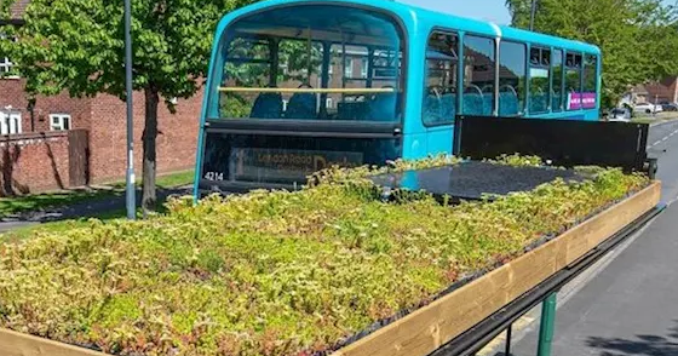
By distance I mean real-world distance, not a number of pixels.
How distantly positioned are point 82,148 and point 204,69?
9.00m

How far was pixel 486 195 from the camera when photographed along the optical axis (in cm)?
563

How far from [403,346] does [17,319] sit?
1.41 meters

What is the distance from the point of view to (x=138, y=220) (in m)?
4.42

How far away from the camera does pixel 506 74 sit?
11.5 meters

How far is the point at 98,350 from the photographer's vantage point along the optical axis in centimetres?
240

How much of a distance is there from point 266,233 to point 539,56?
9.98m

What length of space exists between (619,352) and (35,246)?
28.7 feet

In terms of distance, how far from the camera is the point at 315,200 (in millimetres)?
5513

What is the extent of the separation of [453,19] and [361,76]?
5.08 feet

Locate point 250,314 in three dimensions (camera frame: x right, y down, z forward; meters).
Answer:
(-0.32, 0.49, 2.75)

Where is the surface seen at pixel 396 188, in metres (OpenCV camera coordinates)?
(0.42, 0.08, 5.93)

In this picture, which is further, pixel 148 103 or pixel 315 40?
pixel 148 103

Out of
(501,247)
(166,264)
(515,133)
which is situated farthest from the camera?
(515,133)

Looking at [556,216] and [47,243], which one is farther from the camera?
[556,216]

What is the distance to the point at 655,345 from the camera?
10.7 m

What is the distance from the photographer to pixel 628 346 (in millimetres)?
10657

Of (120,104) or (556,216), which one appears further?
(120,104)

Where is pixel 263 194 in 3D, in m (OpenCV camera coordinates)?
(-0.56, 0.12, 5.64)

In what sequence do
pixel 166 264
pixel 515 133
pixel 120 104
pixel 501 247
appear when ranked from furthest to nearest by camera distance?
pixel 120 104 → pixel 515 133 → pixel 501 247 → pixel 166 264

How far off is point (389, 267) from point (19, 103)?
24629 millimetres

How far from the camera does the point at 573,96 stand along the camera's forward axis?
616 inches

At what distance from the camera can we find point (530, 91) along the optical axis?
1291cm
